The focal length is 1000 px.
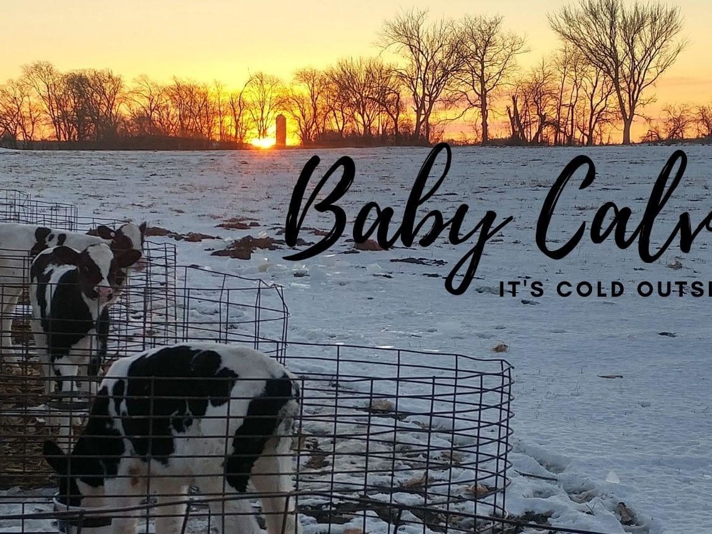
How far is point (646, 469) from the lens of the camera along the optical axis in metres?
8.23

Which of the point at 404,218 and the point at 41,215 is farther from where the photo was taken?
the point at 41,215

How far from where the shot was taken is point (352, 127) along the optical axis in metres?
69.7

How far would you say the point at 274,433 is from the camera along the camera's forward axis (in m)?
5.49

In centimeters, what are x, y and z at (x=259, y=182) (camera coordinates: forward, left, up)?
(3530, 344, 300)

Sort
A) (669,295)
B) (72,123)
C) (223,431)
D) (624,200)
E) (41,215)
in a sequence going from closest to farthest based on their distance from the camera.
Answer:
(223,431) → (669,295) → (41,215) → (624,200) → (72,123)

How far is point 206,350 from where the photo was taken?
579 cm

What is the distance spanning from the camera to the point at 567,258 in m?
20.8

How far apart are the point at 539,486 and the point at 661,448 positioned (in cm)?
169

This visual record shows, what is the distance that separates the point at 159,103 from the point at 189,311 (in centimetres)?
6726

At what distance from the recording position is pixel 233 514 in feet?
16.1

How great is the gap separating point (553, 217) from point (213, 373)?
22.9 m

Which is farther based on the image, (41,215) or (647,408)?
(41,215)

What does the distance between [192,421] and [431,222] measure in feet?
67.3

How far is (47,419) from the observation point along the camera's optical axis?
817 cm

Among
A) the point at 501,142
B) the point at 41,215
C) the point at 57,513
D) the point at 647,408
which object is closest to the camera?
the point at 57,513

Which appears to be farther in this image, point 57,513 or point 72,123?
point 72,123

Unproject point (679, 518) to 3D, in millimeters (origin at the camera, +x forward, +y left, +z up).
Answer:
(7135, -2268, -1767)

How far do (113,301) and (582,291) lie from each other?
1045 centimetres

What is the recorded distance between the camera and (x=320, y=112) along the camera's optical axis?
7122 cm

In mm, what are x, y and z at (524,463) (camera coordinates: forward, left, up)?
(8189, -1370, -1595)

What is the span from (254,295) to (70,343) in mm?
6362

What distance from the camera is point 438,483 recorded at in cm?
613
